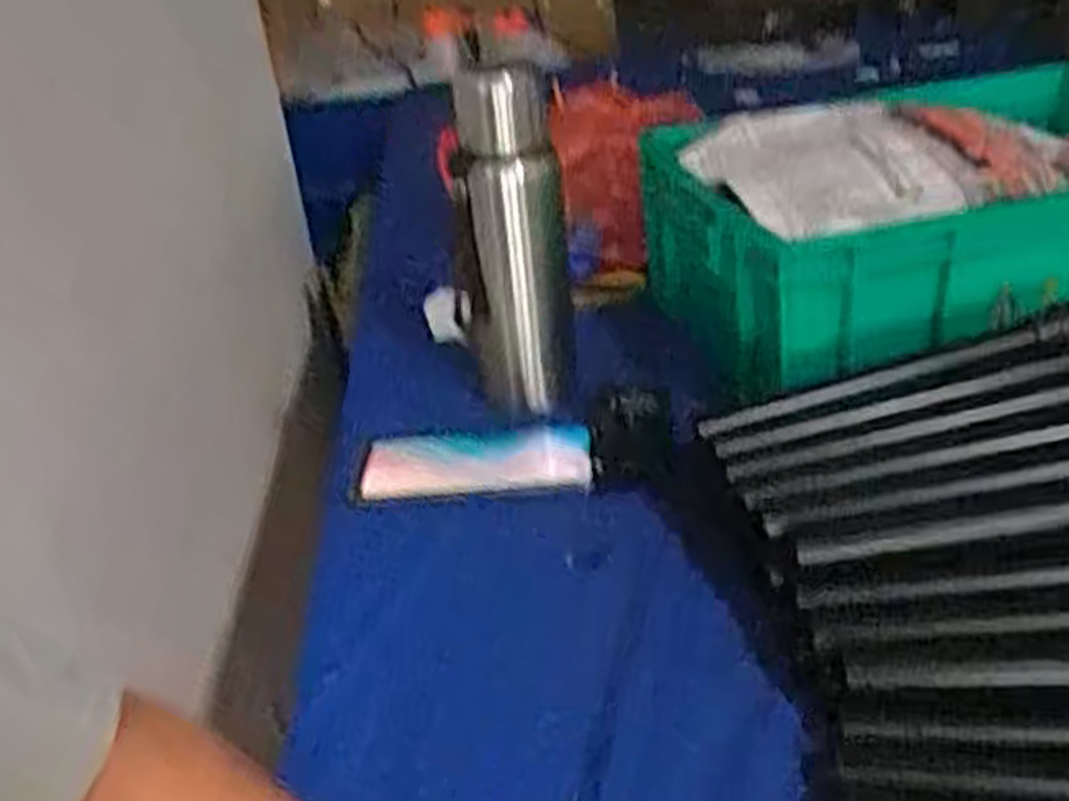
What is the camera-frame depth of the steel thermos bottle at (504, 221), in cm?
73.8
